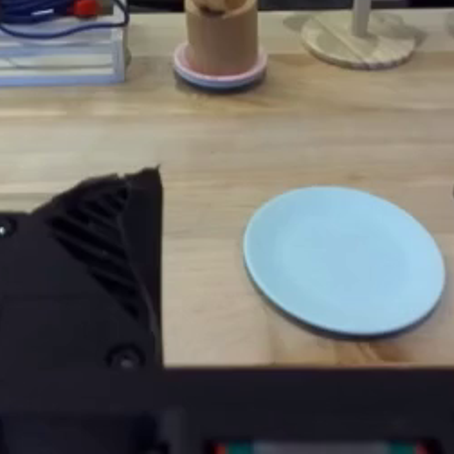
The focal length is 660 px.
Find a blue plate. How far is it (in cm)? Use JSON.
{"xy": [341, 254], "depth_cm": 39.1}
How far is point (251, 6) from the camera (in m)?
0.515
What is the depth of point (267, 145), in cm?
48.5
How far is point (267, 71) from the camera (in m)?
0.571
